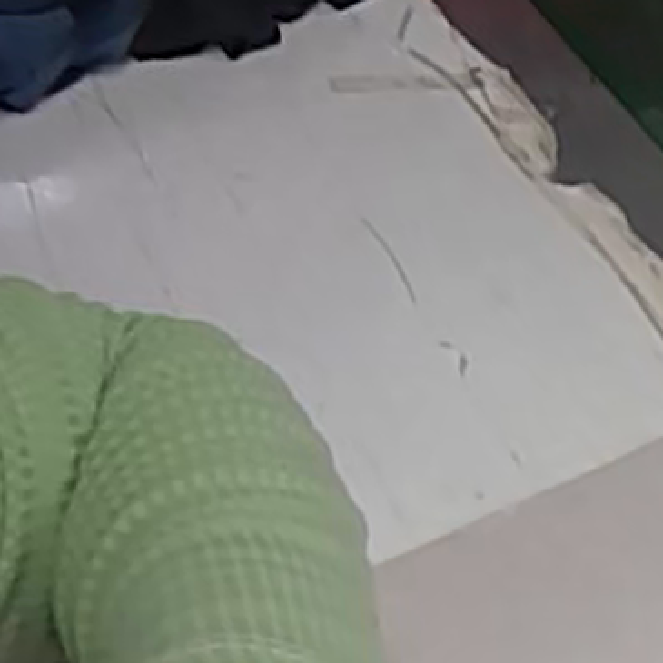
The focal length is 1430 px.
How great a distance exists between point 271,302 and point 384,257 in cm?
4.3

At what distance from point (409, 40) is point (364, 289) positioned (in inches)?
5.01

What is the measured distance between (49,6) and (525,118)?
7.57 inches

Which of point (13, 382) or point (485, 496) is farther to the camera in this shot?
point (485, 496)

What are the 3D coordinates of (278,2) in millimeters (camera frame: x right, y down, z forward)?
(-21, -134, 587)

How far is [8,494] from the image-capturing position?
12.22 inches

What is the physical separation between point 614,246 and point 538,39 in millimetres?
127

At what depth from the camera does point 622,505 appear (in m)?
0.42

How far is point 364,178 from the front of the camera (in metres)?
0.53

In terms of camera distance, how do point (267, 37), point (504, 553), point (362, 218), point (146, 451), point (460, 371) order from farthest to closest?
point (267, 37)
point (362, 218)
point (460, 371)
point (504, 553)
point (146, 451)

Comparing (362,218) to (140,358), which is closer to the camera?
(140,358)

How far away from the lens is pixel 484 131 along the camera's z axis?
538 mm

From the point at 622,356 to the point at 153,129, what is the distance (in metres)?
0.20

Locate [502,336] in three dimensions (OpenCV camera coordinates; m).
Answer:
(0.057, 0.002, 0.474)

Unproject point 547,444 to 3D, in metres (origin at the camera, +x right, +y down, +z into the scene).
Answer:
(0.068, 0.035, 0.443)

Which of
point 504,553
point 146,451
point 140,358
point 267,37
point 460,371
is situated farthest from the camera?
point 267,37

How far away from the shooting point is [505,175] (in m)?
0.52

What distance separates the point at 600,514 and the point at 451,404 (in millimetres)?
65

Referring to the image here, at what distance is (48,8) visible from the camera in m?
0.57

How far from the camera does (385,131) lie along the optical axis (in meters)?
0.54

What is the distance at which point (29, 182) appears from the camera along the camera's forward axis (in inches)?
21.59

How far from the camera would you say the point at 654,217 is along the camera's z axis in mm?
501
